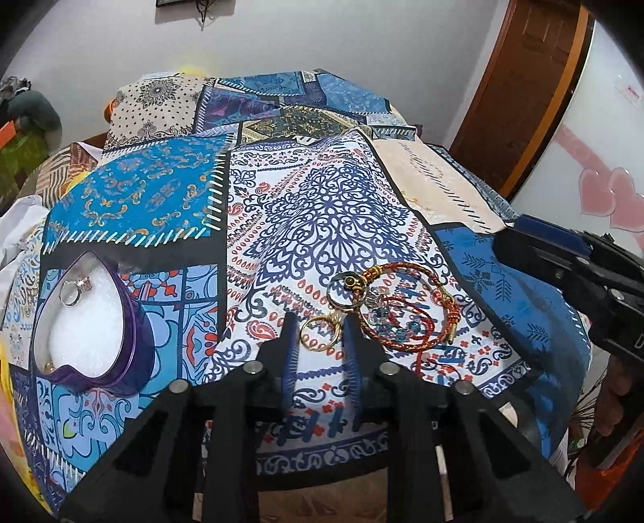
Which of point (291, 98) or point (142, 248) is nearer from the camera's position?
point (142, 248)

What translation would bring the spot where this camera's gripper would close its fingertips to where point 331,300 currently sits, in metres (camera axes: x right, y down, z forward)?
(0.005, -0.013, 0.001)

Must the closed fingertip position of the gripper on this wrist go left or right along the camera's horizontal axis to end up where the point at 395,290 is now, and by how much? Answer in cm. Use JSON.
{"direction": "right", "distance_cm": 4.3}

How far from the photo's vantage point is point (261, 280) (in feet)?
0.442

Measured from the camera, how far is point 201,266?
171 millimetres

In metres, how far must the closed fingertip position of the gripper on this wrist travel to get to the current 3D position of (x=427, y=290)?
0.068

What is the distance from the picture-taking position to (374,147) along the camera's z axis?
26.3 cm

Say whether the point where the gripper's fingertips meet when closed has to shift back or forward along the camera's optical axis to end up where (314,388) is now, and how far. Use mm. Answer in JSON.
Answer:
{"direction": "back", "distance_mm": 34}

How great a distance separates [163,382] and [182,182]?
19.0 centimetres

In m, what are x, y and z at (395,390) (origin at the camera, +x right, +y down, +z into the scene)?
(0.023, 0.041, 0.068)

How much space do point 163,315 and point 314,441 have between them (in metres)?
0.128

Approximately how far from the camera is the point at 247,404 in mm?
64

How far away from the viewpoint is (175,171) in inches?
8.80

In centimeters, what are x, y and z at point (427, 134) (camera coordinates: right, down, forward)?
(90.7, -108.1, 180.9)

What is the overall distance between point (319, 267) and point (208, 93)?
0.557 m

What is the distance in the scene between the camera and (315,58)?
108.2 cm

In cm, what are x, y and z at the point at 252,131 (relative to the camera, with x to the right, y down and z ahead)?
(-11.5, -21.0, 35.5)

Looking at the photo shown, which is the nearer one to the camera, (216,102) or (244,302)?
(244,302)

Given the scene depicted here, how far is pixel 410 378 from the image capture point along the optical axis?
72 millimetres

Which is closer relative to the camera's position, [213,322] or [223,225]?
[213,322]

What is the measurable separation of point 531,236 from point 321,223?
126mm

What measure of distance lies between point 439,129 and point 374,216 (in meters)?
2.203

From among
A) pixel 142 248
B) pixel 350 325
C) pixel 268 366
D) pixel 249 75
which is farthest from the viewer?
pixel 249 75

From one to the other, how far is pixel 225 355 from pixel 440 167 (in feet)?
1.204

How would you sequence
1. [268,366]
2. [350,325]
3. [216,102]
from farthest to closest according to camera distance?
[216,102]
[350,325]
[268,366]

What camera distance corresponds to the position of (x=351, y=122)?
45.1 cm

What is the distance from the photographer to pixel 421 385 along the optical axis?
0.229ft
